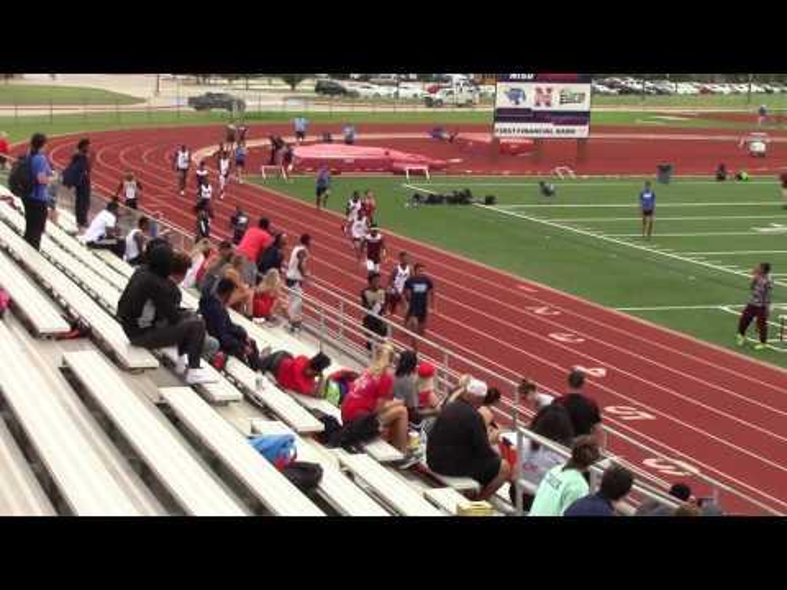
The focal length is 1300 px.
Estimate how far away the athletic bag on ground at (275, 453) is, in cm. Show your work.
Opposite edges: (248, 441), (296, 441)
Actual size ~ 32.0 cm
Size in pixels = 296 - 248 = 48 px
Distance = focal length * actual size / size in pixels = 1300 * 32.0 / 48 = 866.7 cm
